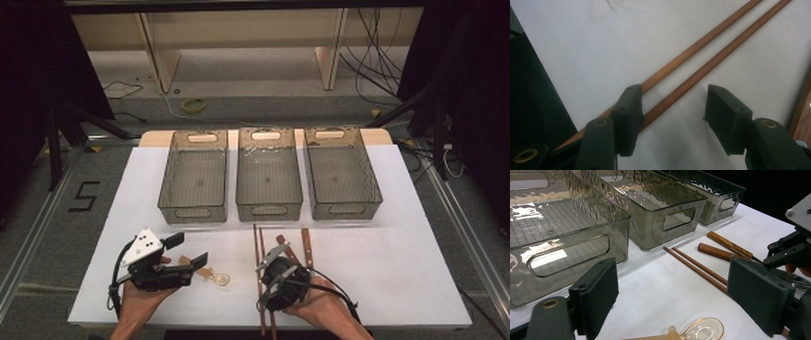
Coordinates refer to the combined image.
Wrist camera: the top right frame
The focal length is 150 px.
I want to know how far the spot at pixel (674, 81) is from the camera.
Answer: 0.113 meters
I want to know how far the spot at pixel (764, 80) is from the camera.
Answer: 0.112 meters
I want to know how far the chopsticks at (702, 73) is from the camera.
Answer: 0.113 meters
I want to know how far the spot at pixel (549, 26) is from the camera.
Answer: 0.123 meters
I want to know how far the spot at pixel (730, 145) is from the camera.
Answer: 0.067 meters
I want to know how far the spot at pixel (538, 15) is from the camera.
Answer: 0.124 meters
